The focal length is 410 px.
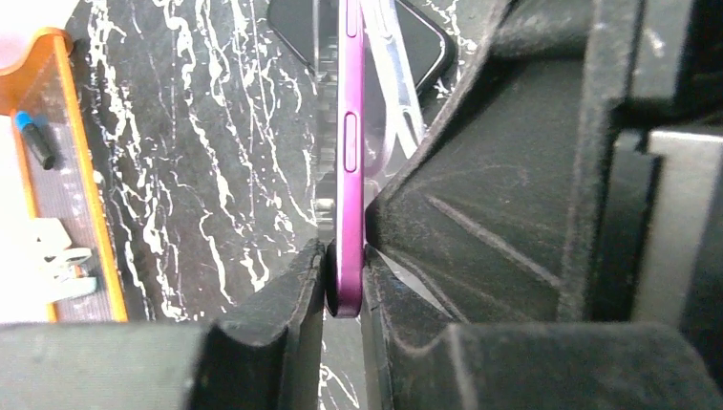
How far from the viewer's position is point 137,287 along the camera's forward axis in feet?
1.456

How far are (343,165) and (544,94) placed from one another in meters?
0.059

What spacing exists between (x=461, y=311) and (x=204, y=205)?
32.8cm

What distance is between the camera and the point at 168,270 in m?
0.409

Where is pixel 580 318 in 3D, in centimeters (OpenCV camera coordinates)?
(3.1, 1.6, 5.9)

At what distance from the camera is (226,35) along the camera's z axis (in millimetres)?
358

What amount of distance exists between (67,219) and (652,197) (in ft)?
2.005

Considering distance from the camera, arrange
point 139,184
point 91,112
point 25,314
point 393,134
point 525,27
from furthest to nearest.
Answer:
1. point 25,314
2. point 91,112
3. point 139,184
4. point 393,134
5. point 525,27

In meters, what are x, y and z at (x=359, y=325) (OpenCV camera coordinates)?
(-0.002, 0.083, 0.285)

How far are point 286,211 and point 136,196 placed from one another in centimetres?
22.4

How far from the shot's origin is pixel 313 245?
0.459ft

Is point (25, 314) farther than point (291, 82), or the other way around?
point (25, 314)

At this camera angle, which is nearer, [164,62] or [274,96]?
[274,96]

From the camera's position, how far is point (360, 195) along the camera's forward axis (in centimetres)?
11.6

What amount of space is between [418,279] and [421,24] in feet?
0.608

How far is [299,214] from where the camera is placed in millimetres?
314

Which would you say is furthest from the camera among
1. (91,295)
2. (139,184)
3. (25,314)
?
(25,314)

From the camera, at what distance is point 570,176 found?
7.0 cm

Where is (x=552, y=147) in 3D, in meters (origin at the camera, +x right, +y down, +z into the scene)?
(0.033, -0.010, 0.072)

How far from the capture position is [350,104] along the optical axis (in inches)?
4.67

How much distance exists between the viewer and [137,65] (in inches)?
17.34

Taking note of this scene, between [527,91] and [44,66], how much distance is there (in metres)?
0.670

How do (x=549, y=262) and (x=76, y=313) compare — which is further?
(x=76, y=313)
